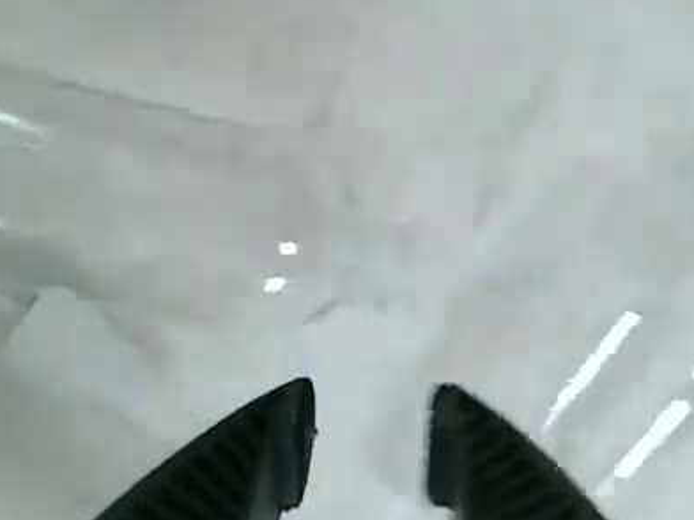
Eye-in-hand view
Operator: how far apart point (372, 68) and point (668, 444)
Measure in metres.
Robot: Close to 0.122 m.
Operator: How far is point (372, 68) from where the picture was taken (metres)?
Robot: Around 0.169 m.
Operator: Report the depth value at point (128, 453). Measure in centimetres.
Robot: Roughly 21.4 cm from the viewpoint.
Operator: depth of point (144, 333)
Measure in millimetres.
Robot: It's roughly 199 mm from the lens.
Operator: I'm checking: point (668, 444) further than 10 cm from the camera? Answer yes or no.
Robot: Yes
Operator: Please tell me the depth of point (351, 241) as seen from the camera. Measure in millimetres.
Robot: The camera is 185 mm from point (351, 241).
